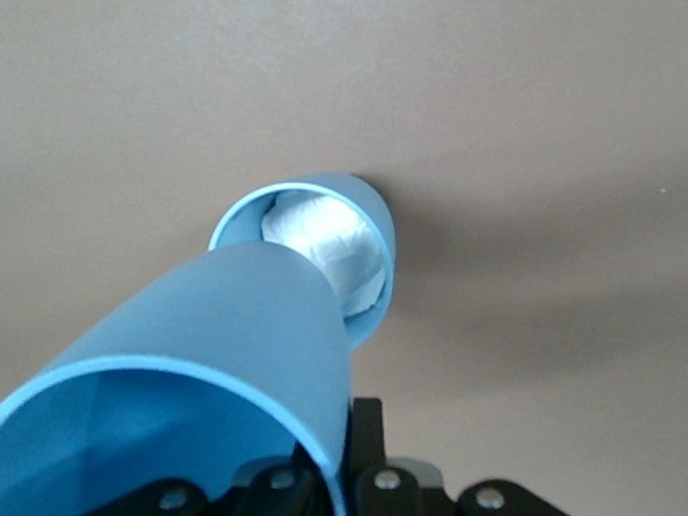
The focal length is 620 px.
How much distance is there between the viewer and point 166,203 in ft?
1.234

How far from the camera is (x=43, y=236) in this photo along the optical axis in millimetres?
396

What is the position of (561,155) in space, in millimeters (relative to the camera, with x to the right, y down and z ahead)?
(120, -57, 328)

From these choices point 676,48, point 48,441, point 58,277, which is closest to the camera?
point 48,441

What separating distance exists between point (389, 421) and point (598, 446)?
0.419 feet

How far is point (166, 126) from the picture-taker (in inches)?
14.30

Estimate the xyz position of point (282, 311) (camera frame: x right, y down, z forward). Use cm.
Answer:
(-1.6, 1.4, 17.3)

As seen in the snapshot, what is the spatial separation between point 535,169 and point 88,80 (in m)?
0.263

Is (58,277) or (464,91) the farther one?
(58,277)

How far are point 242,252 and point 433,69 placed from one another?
0.174 m

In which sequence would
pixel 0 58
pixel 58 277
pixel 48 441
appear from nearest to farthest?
pixel 48 441
pixel 0 58
pixel 58 277

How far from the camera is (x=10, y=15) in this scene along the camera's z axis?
0.361 meters

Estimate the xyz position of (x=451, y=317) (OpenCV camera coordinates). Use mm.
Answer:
(64, 35, 365)

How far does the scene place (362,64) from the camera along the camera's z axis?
33.4cm

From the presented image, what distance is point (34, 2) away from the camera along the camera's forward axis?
357mm

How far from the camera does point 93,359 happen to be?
0.439 ft

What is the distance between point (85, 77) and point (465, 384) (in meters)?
0.290

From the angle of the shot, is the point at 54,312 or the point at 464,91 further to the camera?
the point at 54,312

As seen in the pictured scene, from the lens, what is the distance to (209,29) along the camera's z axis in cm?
34.3

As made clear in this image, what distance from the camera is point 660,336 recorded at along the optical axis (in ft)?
1.136

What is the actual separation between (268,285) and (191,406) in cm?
5.9

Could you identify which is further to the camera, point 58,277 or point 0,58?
point 58,277

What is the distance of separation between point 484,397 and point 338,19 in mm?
237
